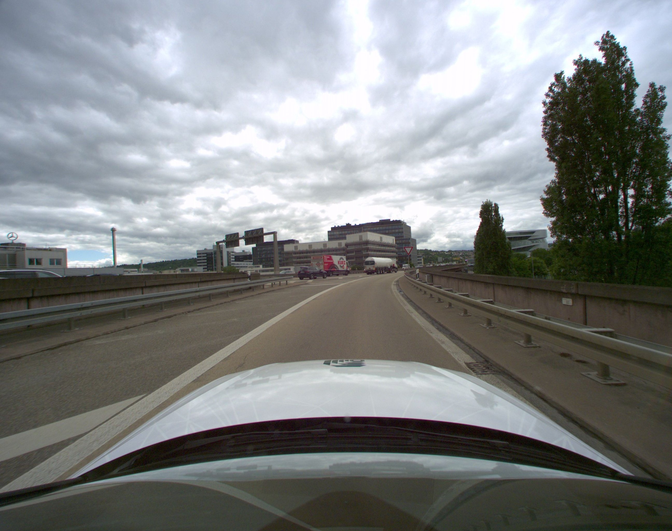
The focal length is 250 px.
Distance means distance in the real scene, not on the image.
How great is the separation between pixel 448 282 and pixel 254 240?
35.9 m

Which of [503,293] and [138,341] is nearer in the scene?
[138,341]

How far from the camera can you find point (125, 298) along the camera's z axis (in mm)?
6931

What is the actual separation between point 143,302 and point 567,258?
2220 centimetres

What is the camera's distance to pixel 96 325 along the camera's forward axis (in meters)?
6.58

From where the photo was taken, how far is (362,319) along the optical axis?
7199 mm

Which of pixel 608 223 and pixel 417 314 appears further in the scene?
pixel 608 223

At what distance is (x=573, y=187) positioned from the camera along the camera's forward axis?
49.3 feet

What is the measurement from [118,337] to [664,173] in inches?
1025

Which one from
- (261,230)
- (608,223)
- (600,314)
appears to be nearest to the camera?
(600,314)

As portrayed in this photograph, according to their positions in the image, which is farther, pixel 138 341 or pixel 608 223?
pixel 608 223

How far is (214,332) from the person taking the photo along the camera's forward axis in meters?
6.08

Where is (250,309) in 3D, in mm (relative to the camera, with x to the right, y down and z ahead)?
(-3321, 1663, 9284)

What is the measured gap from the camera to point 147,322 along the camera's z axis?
7.02 meters

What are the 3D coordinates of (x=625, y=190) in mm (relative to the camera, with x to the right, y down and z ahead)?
(17314, -4394, 15259)

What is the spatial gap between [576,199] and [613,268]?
4.40 metres

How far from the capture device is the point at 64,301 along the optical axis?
6.64 meters

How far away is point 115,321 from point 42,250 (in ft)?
267

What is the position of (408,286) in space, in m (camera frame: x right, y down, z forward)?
(4.57, 1.48, 16.82)

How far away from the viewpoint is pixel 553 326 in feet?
11.1

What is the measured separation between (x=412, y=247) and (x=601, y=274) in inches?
448

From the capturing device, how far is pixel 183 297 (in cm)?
916

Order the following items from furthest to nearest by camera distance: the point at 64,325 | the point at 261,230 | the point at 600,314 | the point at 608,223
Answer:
the point at 261,230
the point at 608,223
the point at 64,325
the point at 600,314
